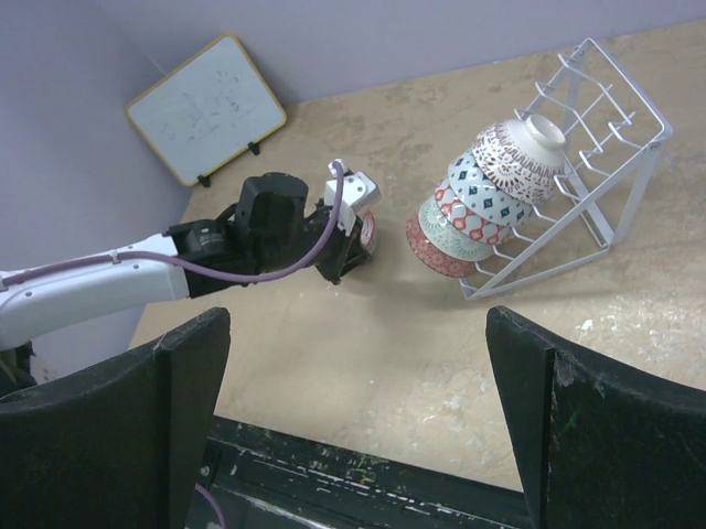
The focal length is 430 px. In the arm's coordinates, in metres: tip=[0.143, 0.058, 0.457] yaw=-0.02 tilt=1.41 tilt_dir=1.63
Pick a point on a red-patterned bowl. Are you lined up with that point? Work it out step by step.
Red-patterned bowl: pixel (442, 263)
Spot straight below the gripper: (528, 450)
Offset right in the picture ≈ -0.057 m
Offset up in the picture ≈ 0.219 m
Picture right, in the arm's axes = (cos(yaw), sin(yaw)) = (cos(-0.02), sin(-0.02)) = (1.000, -0.020)
Picture up, in the arm's axes = (-sin(yaw), cos(yaw)) = (0.020, 1.000)
Move = offset right × picture right + offset up × picture up = -0.057 × (1.000, -0.020) + 0.219 × (0.020, 1.000) = (-0.053, 0.220) m
Target = tip + move = (0.143, 0.058) + (-0.053, 0.220) = (0.090, 0.278) m
Length of the move = √((-0.053)² + 0.220²) = 0.226 m
Lined up (within 0.02 m)? 0.226 ≥ 0.02, so no
